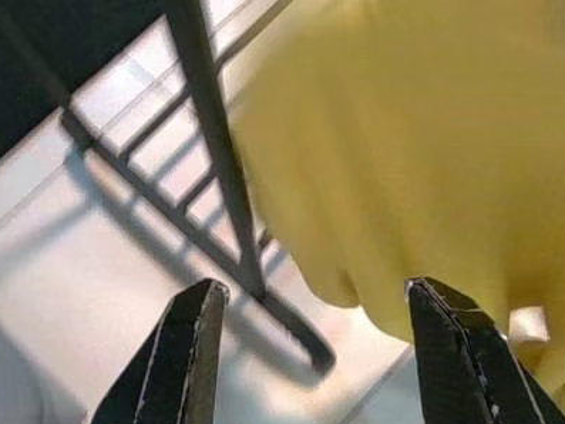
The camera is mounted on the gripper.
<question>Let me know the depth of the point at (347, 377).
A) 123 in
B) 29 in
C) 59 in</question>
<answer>B) 29 in</answer>
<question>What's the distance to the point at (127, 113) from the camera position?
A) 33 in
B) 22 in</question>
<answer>A) 33 in</answer>
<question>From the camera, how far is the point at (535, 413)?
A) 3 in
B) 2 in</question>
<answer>A) 3 in</answer>
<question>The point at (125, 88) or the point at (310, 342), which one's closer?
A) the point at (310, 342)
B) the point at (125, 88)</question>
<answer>A) the point at (310, 342)</answer>
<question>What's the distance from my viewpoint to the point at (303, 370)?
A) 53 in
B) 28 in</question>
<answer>B) 28 in</answer>
